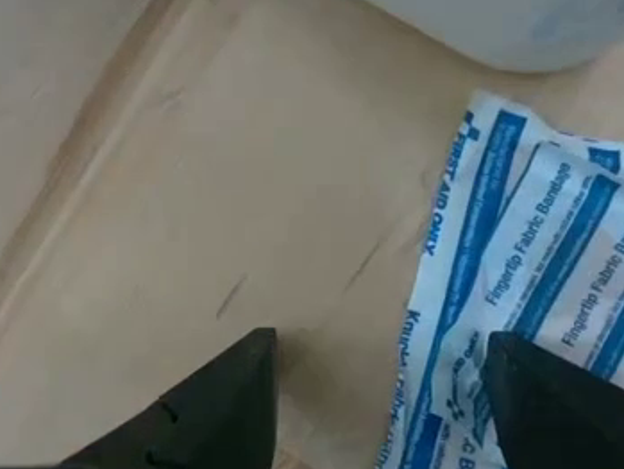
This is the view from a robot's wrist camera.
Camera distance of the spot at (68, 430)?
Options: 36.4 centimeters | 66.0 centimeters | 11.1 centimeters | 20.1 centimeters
11.1 centimeters

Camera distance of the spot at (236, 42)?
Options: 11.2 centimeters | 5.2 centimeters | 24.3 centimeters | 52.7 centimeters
11.2 centimeters

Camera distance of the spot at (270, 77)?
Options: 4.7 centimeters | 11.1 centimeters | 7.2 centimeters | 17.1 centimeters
11.1 centimeters

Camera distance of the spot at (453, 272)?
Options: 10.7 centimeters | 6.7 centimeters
10.7 centimeters

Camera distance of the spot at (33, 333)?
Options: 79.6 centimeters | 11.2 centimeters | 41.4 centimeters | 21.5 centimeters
11.2 centimeters

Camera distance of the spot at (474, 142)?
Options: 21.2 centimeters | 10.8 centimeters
10.8 centimeters

